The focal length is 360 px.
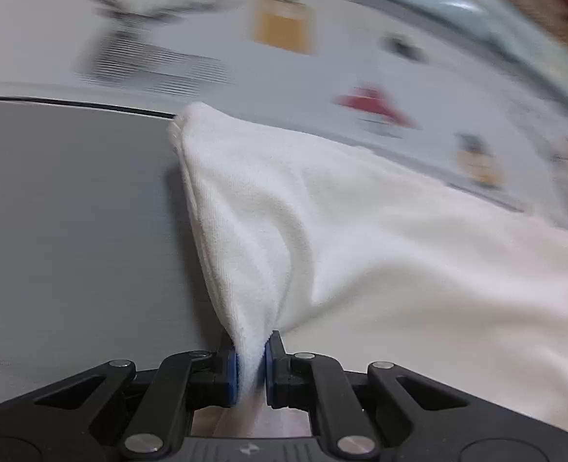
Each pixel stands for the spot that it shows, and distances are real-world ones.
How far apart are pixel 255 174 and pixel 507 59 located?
699 mm

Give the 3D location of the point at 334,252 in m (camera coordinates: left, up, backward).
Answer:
(-0.030, -0.012, -0.212)

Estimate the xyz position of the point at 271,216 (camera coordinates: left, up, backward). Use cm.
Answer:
(0.7, 0.8, -20.0)

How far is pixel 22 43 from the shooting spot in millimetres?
252

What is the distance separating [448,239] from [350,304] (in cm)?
9.7

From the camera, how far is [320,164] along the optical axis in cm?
23.0

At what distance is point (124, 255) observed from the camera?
0.676ft

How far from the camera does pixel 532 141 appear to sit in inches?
17.97

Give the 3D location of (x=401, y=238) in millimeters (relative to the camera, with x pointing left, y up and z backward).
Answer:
(-78, -5, -234)

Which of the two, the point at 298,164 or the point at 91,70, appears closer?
the point at 298,164

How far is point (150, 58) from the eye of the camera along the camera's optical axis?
0.28 m

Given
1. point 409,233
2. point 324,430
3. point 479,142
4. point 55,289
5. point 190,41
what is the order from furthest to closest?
point 479,142 > point 190,41 > point 409,233 > point 55,289 > point 324,430

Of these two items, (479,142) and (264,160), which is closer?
(264,160)

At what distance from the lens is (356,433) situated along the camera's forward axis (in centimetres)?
6.3

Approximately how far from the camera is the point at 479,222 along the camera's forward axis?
10.42 inches

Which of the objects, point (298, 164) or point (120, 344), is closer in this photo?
point (120, 344)

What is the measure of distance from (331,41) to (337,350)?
33.8cm

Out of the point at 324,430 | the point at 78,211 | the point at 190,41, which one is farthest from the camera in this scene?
the point at 190,41

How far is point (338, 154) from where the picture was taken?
24.0 cm

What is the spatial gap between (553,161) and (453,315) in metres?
0.43

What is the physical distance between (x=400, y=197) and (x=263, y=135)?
0.10 metres

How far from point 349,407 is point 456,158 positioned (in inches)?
13.71

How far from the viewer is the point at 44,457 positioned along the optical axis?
1.75 inches
